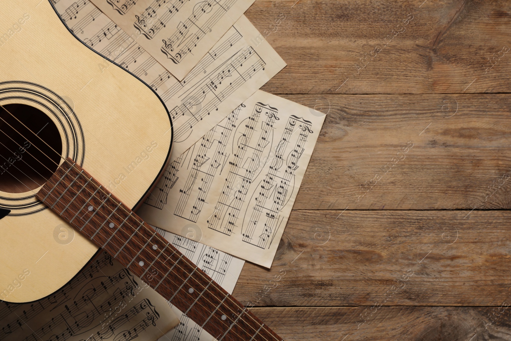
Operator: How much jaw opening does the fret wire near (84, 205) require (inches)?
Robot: 0.1 inches
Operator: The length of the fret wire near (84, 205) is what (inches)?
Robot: 2.0 inches
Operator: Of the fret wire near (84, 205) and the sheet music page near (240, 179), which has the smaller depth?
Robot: The fret wire
